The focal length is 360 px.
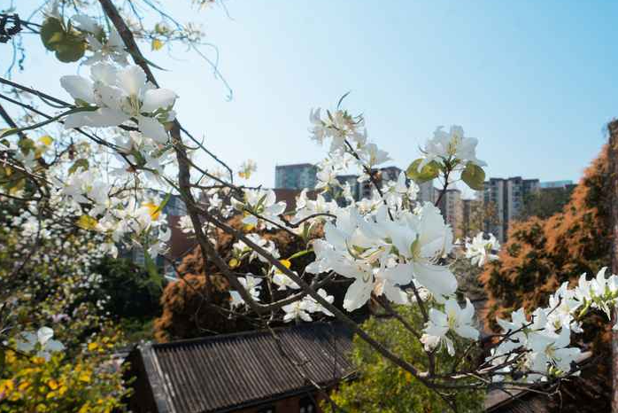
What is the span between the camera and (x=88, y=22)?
0.86m

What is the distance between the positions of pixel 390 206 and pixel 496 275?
6.70m

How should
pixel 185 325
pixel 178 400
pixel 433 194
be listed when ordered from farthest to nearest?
pixel 185 325 → pixel 178 400 → pixel 433 194

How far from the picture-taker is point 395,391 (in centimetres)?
447

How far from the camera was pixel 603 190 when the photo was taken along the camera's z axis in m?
5.46

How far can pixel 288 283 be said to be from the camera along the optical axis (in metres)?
1.54

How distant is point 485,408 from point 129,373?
8450 mm

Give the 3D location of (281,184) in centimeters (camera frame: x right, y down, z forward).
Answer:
(-355, -293, 5243)

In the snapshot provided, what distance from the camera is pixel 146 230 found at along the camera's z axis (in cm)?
122

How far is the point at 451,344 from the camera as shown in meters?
0.92

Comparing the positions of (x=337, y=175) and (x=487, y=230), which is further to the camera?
(x=487, y=230)

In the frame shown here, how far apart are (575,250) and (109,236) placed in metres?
6.69

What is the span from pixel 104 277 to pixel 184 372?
863cm

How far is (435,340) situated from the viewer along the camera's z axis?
2.94ft

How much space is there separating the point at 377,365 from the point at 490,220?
26.9 m

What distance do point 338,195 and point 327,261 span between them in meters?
1.17

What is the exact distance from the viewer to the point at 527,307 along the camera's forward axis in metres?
5.73

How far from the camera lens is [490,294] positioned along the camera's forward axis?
21.8 ft

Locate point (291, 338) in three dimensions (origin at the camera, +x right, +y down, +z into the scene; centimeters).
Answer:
(-40, 331, 899)

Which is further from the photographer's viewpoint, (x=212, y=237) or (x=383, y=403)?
(x=383, y=403)

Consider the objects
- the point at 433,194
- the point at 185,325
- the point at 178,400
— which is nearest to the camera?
the point at 433,194

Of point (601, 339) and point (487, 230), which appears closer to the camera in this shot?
point (601, 339)

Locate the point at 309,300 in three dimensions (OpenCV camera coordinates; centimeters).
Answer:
(1, 46, 177)
